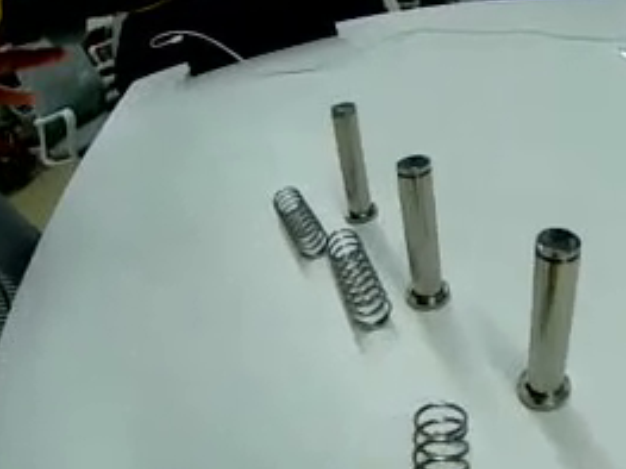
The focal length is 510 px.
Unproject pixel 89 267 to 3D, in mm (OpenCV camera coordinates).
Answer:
(-136, 16, 281)

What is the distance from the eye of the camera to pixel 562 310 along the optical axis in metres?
0.113

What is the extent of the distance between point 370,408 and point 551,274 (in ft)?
0.246

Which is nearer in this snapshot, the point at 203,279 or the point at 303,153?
the point at 203,279

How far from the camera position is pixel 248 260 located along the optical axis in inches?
9.56

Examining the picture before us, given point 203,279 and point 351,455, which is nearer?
point 351,455

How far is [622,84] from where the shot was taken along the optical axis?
364 mm

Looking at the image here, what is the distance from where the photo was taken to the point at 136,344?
0.687ft

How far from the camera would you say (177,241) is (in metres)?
0.278

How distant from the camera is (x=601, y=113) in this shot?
1.036ft

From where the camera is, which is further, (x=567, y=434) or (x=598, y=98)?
(x=598, y=98)

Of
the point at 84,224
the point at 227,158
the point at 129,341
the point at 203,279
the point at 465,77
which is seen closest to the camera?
the point at 129,341

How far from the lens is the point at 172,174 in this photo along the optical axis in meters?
0.370

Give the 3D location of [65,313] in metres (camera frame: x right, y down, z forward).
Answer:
(-0.136, 0.037, 0.246)

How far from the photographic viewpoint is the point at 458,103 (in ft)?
1.219

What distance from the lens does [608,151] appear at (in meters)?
0.264

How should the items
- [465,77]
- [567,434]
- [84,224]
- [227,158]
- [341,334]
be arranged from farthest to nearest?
[465,77]
[227,158]
[84,224]
[341,334]
[567,434]

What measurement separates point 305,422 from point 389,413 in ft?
0.090

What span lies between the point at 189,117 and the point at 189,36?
24.1 cm

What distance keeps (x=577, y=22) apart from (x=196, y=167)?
590 mm

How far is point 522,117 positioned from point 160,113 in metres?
0.399

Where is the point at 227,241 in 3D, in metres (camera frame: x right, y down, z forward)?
(-0.046, 0.003, 0.264)

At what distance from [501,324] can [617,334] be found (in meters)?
0.043
